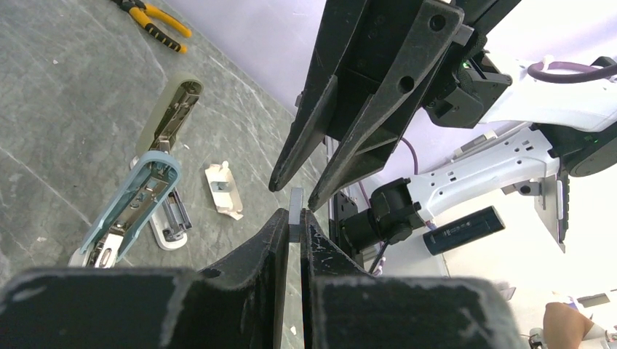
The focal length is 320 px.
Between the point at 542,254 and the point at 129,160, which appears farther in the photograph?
the point at 542,254

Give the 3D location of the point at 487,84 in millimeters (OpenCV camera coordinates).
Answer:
(158, -81, 274)

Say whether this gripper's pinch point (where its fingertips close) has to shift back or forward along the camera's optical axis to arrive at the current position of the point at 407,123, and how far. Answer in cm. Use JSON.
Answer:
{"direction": "forward", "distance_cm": 4.5}

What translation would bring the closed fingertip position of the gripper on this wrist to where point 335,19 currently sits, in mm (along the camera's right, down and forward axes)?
(21, -101, 17)

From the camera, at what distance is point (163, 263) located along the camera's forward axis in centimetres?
30.1

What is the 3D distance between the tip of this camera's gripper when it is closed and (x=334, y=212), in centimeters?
45.3

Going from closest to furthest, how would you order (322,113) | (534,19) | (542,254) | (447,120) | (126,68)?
(322,113)
(447,120)
(126,68)
(534,19)
(542,254)

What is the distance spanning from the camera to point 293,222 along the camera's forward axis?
0.133 meters

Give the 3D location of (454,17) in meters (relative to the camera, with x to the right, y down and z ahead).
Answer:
(0.071, -0.077, 0.151)

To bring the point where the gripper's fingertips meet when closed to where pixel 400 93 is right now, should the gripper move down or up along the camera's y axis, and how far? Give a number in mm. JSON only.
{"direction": "up", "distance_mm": 60}

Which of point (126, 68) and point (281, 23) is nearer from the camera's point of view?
point (126, 68)

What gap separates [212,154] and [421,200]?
314 millimetres

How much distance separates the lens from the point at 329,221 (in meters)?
0.575

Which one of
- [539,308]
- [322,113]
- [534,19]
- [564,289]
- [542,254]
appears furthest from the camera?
[539,308]

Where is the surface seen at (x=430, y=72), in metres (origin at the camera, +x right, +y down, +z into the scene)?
(0.068, -0.058, 0.173)

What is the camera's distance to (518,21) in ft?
1.869

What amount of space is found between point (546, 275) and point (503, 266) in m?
0.295

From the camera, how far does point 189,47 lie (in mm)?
510

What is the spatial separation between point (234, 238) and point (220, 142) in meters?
0.146

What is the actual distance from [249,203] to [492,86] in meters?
0.315

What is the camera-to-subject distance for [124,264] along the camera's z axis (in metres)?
0.274

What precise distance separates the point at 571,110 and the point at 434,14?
11.28 inches

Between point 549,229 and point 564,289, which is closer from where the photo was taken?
point 549,229

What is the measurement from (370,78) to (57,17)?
0.376 meters

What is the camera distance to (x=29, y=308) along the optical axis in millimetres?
32

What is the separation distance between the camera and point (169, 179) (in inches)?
8.99

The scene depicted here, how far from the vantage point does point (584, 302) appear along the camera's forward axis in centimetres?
193.9
